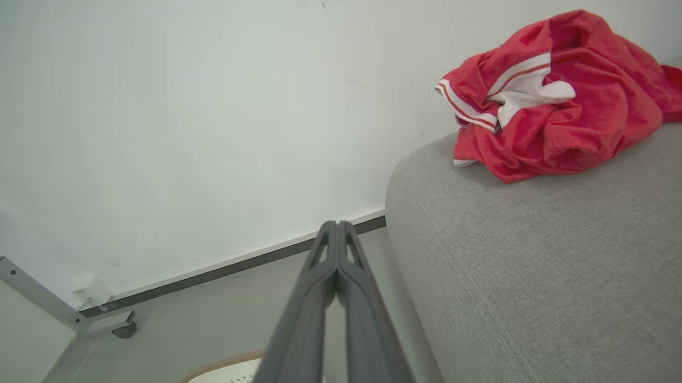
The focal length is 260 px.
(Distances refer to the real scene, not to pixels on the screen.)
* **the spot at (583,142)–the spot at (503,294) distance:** 14.4 cm.
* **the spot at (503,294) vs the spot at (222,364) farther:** The spot at (222,364).
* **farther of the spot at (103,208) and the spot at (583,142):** The spot at (103,208).
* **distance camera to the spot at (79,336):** 75.2 cm.
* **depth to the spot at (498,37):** 55.7 cm.
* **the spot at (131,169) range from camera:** 65.9 cm.
